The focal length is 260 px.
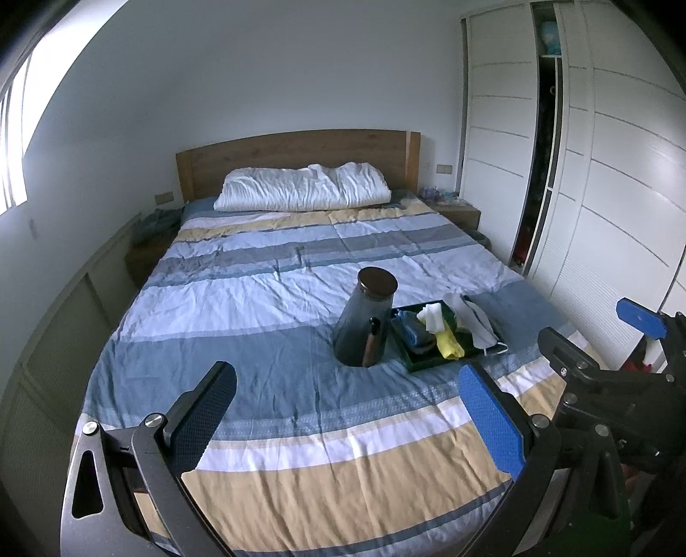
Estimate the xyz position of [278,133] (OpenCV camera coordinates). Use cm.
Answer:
(-49.4, -112.4, 160.4)

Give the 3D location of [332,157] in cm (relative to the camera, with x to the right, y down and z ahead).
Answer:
(-10.9, -98.9, 178.5)

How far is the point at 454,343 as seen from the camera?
0.618 meters

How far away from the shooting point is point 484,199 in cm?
190.8

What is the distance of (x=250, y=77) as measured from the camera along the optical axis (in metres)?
1.344

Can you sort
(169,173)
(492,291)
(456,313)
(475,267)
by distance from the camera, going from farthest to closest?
1. (169,173)
2. (475,267)
3. (492,291)
4. (456,313)

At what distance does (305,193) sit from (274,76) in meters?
1.020

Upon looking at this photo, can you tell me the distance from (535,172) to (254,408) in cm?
208.5

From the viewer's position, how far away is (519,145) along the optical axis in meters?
1.393

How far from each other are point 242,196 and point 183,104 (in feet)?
3.259

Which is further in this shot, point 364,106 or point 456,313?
point 364,106

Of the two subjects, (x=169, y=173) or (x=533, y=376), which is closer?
(x=533, y=376)

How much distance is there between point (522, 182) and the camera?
147.8 centimetres

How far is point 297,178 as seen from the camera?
152.4 cm

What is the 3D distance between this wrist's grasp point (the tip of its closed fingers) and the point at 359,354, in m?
0.508

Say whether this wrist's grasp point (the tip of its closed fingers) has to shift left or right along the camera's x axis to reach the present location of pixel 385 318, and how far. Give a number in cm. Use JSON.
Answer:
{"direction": "right", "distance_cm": 8.6}

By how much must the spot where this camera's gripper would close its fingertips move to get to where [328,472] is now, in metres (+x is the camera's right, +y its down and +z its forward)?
(-0.037, 0.318, 0.296)

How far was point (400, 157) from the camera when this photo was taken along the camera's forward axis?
1.899 m

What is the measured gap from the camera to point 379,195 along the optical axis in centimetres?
154.9

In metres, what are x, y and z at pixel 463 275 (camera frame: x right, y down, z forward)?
(0.467, -0.064, 0.993)

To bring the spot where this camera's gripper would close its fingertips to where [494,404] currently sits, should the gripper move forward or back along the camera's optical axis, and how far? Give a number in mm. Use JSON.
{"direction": "back", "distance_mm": 53}

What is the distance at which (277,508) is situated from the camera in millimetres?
356

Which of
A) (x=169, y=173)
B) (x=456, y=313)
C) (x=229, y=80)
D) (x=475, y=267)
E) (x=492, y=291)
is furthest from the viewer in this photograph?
(x=169, y=173)

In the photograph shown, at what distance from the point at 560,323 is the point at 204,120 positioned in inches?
93.78

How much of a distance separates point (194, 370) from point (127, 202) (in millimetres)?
1801

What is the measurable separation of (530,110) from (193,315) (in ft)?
7.453

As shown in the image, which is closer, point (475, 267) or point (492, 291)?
point (492, 291)
